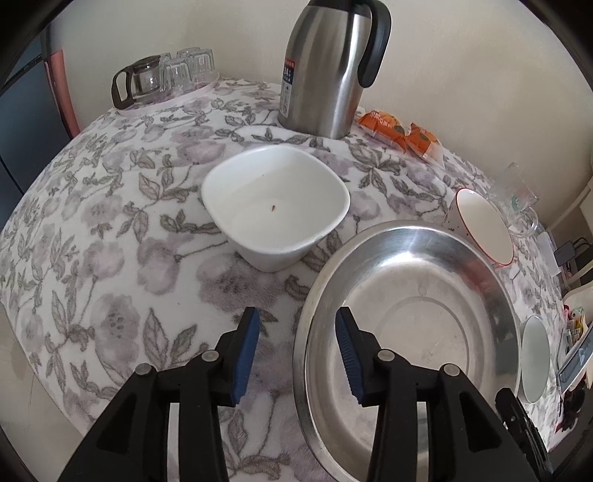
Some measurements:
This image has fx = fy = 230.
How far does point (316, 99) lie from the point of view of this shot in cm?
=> 26.6 cm
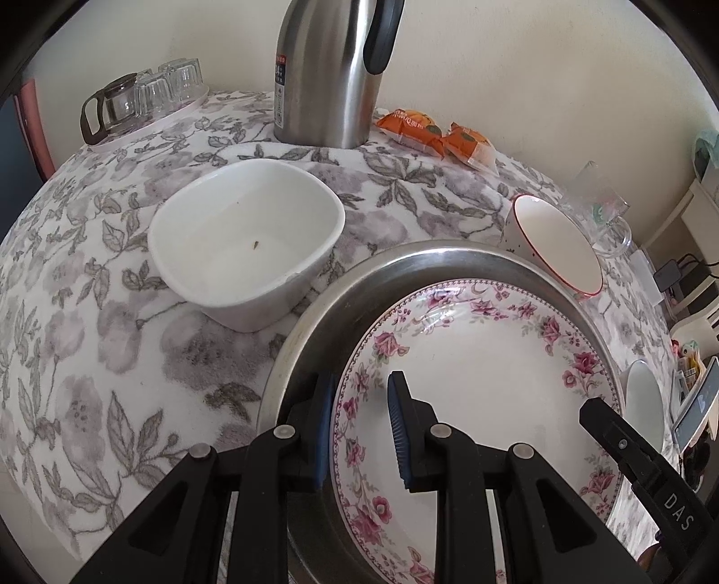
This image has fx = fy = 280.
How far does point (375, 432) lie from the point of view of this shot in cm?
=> 12.2 cm
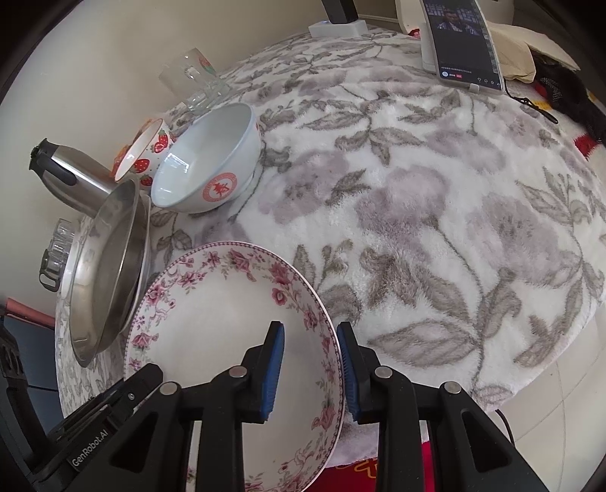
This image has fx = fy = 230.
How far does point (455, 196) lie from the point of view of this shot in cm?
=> 12.5 cm
